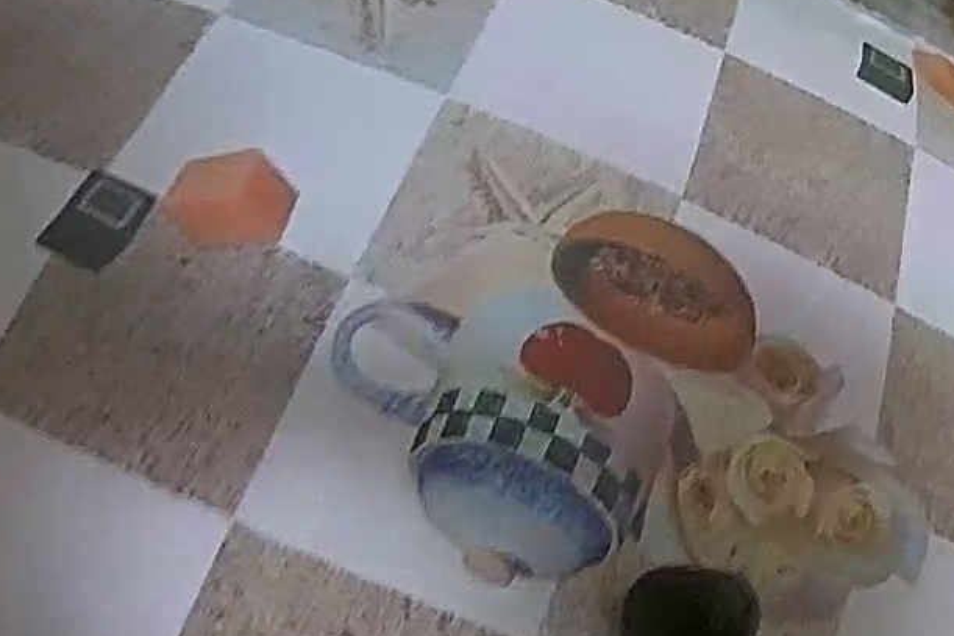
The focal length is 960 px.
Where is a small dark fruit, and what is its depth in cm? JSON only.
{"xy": [689, 624], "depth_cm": 18.0}
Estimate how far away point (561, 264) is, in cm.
22.8
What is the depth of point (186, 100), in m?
0.23
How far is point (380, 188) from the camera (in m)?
0.23
